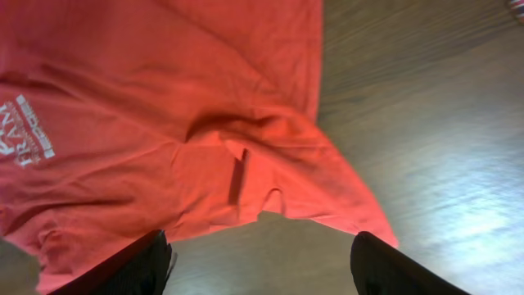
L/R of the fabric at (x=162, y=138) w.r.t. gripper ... left
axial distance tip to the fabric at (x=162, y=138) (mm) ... 258
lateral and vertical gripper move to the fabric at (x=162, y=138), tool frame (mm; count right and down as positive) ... [-133, 67]
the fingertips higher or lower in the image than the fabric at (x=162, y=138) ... lower
